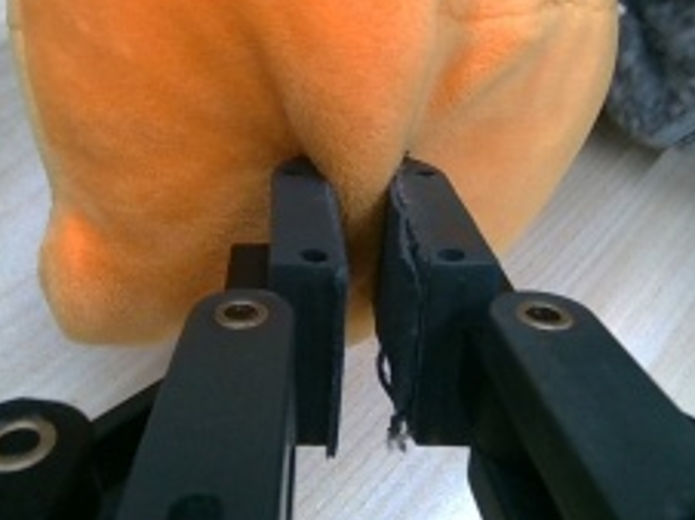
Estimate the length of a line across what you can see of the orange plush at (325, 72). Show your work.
Actual size ≈ 10.3 cm
Edge pixels: (26, 77), (611, 68)
Apparent size = √((611 − 26)² + (77 − 68)²) = 585 px
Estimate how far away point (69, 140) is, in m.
0.100
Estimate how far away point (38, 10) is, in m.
0.100
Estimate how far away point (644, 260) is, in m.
0.203
